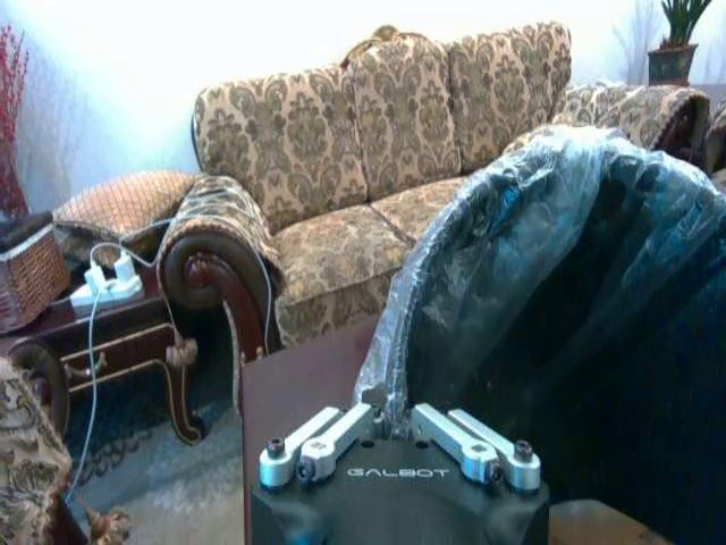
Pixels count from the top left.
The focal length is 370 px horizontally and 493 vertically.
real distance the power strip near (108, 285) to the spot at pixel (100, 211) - 0.33 m.
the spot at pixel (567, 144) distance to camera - 0.24 m.
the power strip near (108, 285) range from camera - 1.26 m.
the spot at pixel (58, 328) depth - 1.21 m.
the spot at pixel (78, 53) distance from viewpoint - 1.69 m.
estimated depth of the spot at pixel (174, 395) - 1.41 m.
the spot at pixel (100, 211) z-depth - 1.45 m.
